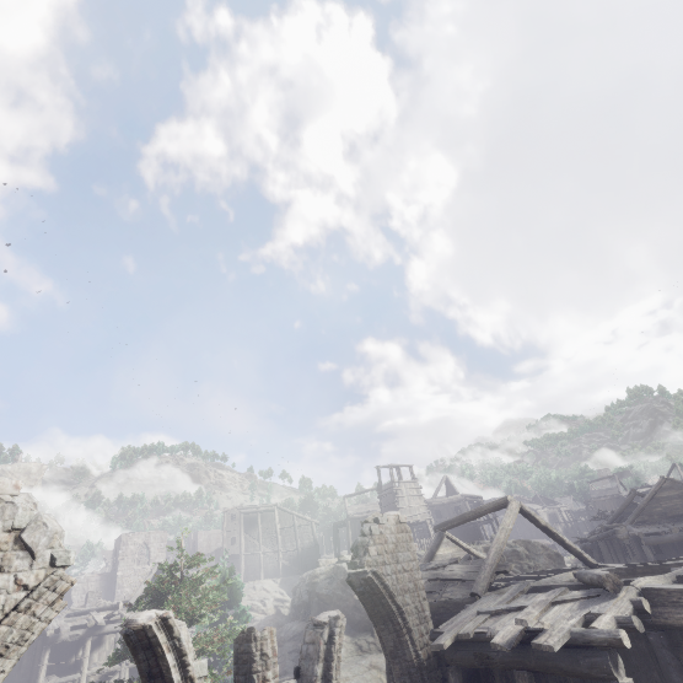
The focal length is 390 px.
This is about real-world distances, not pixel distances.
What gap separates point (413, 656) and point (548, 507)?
261ft

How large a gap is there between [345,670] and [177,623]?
65.0ft

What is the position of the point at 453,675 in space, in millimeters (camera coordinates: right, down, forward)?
(3076, 9322, 11003)

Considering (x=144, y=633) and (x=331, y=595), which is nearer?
(x=144, y=633)

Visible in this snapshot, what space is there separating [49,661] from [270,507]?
95.6 ft

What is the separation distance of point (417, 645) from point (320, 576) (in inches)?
784

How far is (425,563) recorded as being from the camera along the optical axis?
60.3ft

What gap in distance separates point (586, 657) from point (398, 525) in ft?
21.1

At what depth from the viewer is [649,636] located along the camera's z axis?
9615 mm

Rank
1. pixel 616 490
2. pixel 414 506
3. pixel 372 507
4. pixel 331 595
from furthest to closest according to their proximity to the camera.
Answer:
pixel 616 490 > pixel 372 507 > pixel 414 506 > pixel 331 595

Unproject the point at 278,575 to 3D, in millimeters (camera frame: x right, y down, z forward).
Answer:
(-8327, 30419, 50003)

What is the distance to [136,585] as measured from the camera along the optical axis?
50403 mm

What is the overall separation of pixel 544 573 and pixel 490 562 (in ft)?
27.1

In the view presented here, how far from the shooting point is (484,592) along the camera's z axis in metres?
13.5

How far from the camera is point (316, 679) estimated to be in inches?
360

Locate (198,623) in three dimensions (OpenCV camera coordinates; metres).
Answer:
(-5.35, 10.54, 14.23)

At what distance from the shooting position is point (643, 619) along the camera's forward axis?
9764 mm

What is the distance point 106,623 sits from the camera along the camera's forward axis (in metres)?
27.5

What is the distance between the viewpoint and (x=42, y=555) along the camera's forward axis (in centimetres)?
648

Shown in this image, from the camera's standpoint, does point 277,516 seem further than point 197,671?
Yes

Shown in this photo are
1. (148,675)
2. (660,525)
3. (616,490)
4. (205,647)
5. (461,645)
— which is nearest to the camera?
(148,675)

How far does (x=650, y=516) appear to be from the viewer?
32.7 metres
